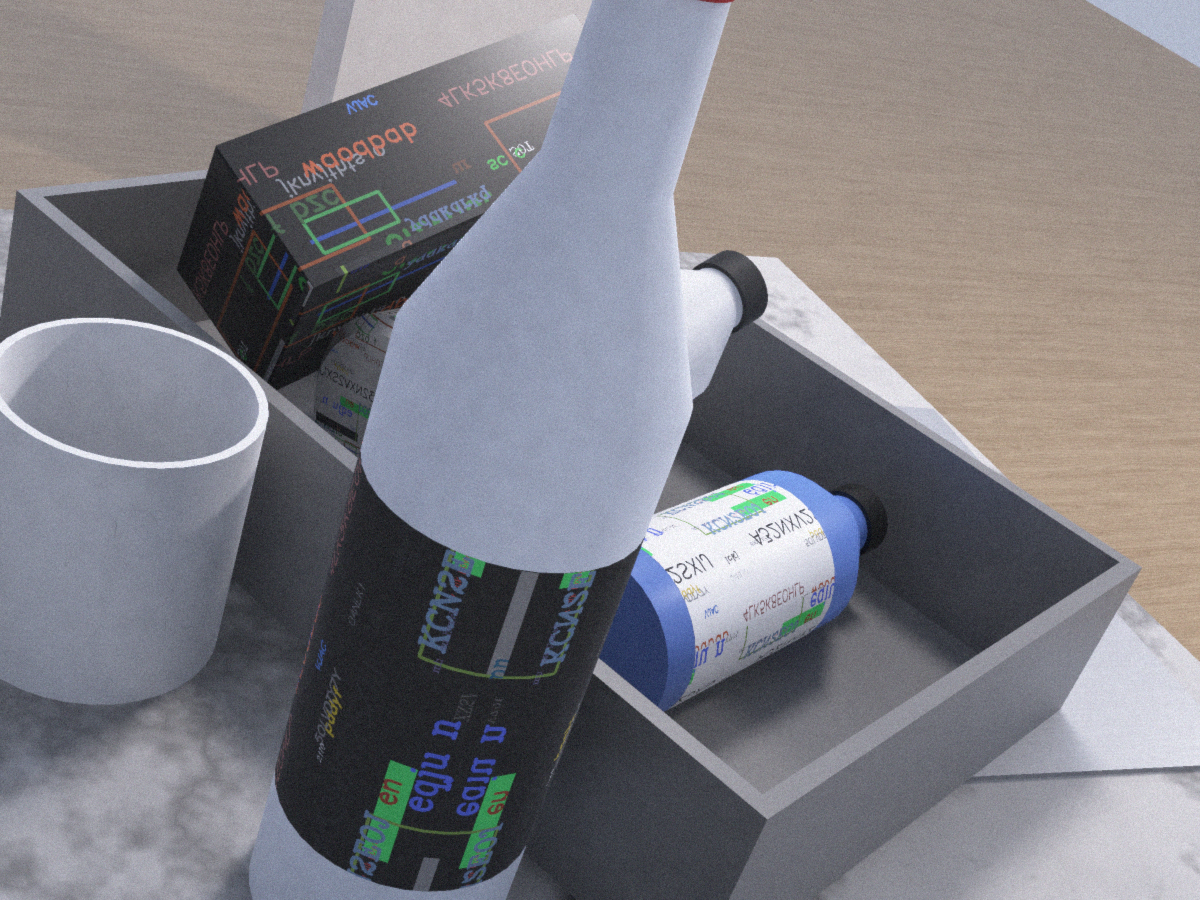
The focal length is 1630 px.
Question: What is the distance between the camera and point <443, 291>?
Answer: About 37.8 centimetres.

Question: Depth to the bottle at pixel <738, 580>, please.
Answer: About 57.3 centimetres.

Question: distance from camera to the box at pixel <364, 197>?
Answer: About 59.4 centimetres.

